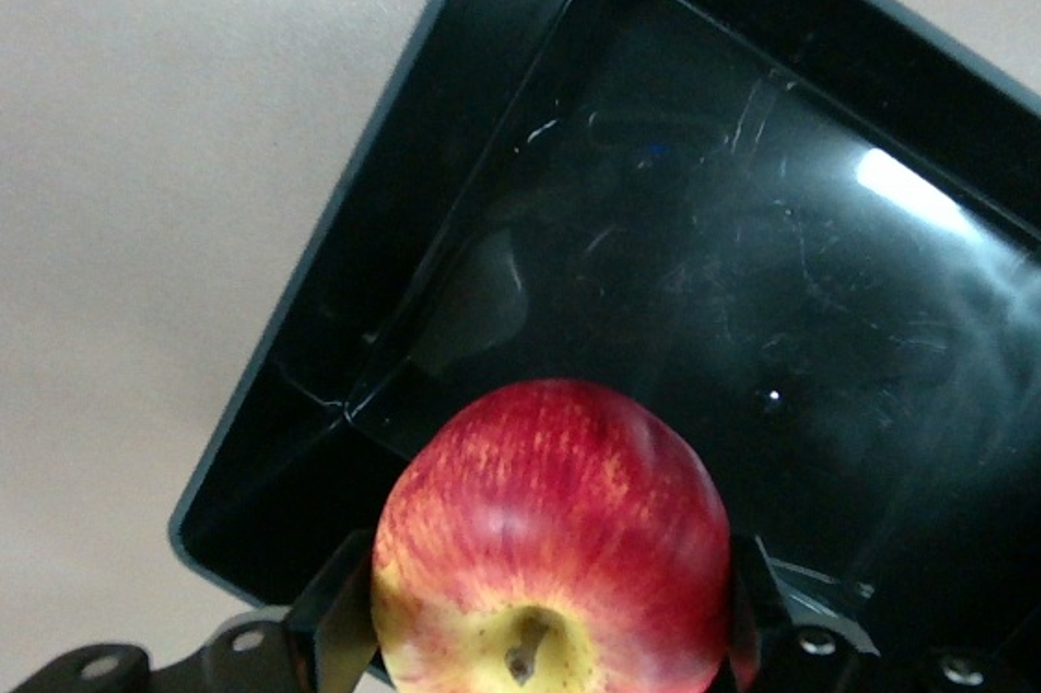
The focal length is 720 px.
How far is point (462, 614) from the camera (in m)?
0.13
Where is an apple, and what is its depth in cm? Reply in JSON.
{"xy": [552, 556], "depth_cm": 12.3}
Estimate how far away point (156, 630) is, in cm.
36.1
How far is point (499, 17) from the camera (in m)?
0.21
